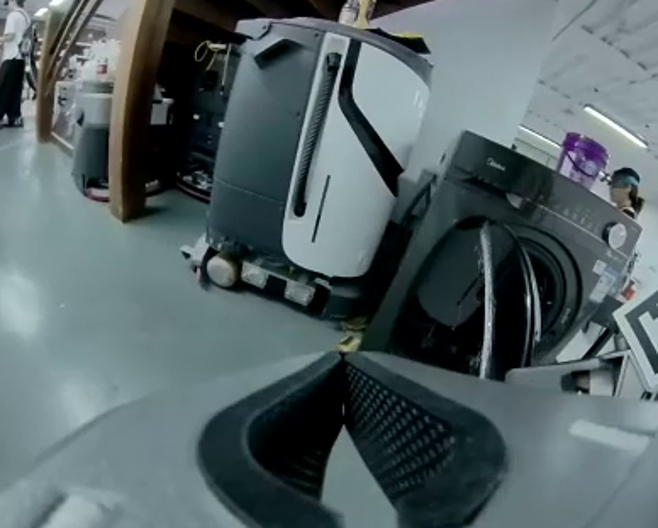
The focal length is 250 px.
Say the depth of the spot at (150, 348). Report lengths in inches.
29.7 inches, roughly.
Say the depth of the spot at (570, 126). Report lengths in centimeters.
303.8 centimeters, roughly.
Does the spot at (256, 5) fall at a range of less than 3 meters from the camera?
yes
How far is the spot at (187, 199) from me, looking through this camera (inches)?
Close to 63.1 inches.
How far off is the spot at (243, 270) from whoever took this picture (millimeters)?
Roughly 1056 millimeters from the viewpoint.
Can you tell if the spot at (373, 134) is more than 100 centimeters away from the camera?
no
